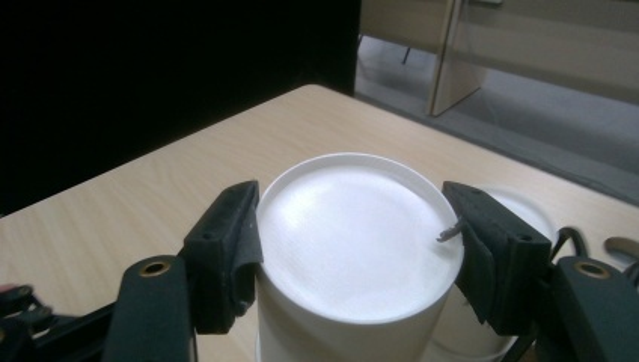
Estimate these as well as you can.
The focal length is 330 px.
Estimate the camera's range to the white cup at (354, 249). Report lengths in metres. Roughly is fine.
0.08

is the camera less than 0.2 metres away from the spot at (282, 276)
yes

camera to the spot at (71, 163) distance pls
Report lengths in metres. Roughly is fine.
0.75

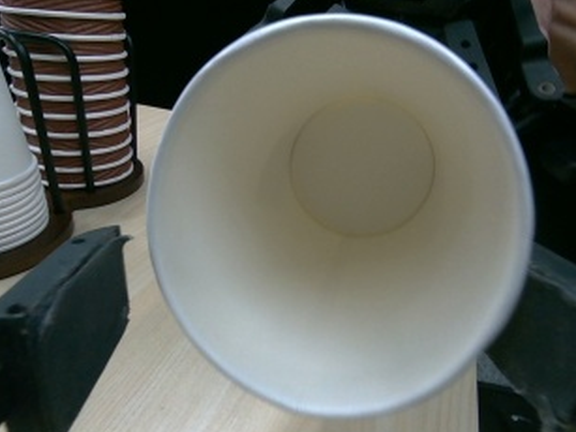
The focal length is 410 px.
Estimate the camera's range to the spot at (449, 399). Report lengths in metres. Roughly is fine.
0.20

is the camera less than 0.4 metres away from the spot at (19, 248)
yes

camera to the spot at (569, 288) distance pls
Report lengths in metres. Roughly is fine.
0.07

